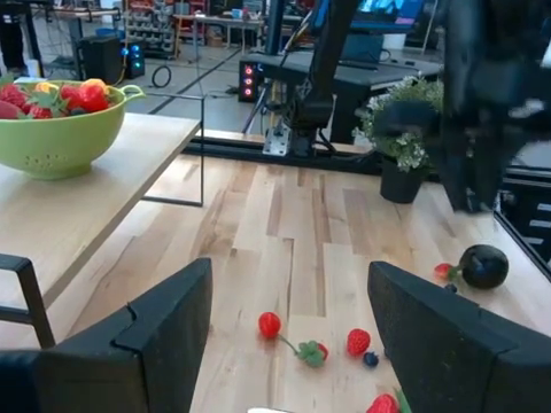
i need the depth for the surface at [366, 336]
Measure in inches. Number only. 15.6
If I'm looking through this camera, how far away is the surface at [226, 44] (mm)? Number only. 4400
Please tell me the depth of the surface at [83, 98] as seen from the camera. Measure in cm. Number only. 34.8
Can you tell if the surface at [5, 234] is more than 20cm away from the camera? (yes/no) Yes.
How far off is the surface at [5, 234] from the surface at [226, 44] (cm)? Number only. 458.8
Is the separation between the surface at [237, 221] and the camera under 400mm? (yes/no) No.
